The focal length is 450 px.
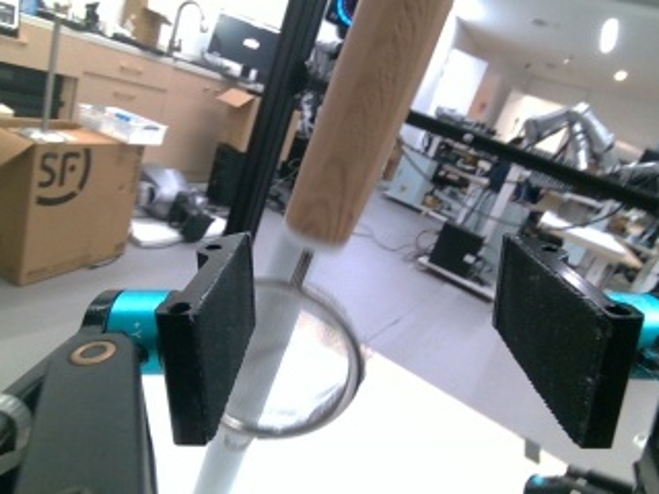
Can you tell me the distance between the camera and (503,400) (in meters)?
2.031

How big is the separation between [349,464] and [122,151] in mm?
1705

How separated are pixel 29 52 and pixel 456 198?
153.07 inches

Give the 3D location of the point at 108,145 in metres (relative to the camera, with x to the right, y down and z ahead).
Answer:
(-0.853, -0.394, 1.726)

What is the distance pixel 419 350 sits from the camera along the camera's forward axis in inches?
88.02

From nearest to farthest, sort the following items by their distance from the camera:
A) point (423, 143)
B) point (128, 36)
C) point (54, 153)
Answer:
1. point (54, 153)
2. point (128, 36)
3. point (423, 143)

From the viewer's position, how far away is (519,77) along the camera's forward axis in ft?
16.064

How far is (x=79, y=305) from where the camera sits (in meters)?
1.641

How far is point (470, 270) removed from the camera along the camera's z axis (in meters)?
3.134

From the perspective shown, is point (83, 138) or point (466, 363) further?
point (466, 363)

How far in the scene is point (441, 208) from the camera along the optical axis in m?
4.901

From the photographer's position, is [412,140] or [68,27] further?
[412,140]

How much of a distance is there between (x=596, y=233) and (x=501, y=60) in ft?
9.228

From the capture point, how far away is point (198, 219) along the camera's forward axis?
2493 mm

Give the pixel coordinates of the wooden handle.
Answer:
[359,114]

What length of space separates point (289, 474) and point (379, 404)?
0.183 m

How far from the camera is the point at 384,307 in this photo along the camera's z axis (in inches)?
101.15

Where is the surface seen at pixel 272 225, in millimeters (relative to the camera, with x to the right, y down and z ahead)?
(-416, -160, 3311)
